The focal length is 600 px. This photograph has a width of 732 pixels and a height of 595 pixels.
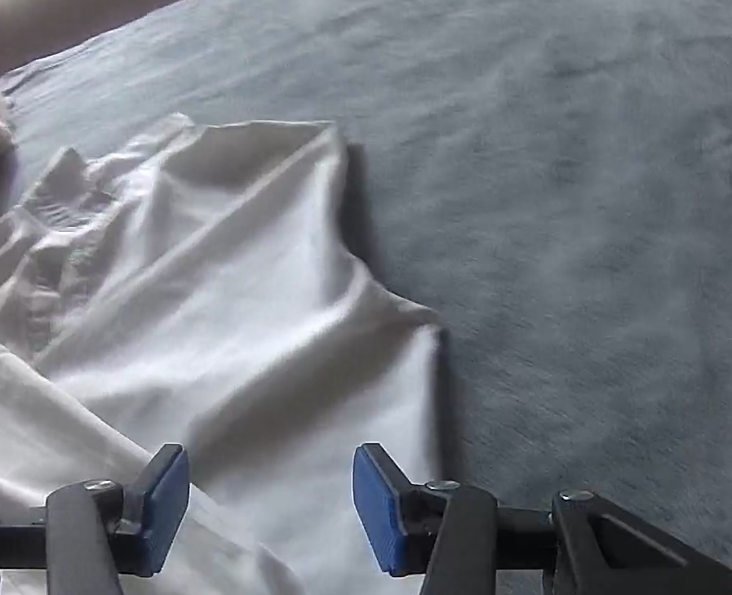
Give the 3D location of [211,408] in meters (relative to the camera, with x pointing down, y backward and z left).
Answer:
(0.052, -0.277, 0.072)

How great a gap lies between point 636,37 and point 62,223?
0.527 m

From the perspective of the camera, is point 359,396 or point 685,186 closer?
point 359,396

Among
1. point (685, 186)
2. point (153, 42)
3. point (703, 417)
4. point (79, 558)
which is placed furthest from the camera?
point (153, 42)

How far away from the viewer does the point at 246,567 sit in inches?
8.92

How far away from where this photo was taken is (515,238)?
33.5 cm

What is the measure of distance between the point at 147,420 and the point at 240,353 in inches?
2.29

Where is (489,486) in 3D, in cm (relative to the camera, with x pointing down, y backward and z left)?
(7.6, -23.7, -5.2)

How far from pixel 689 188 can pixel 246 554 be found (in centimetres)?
31.6

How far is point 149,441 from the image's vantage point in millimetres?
277

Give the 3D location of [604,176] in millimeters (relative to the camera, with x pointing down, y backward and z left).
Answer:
(-75, -355, -150)

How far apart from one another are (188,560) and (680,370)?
9.13 inches

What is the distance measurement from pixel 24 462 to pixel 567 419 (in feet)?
0.901

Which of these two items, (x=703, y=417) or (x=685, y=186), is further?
(x=685, y=186)

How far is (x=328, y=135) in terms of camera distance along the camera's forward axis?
42.2cm

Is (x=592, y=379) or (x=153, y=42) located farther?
(x=153, y=42)

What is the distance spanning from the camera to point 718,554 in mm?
191

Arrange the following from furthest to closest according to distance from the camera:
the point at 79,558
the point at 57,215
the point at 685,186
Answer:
the point at 57,215 → the point at 685,186 → the point at 79,558

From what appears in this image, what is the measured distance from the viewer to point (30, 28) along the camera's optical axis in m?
1.390

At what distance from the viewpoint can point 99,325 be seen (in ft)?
1.127

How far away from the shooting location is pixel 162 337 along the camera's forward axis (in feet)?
1.085

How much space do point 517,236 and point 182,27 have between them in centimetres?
68.5

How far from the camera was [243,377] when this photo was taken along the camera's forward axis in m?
0.283
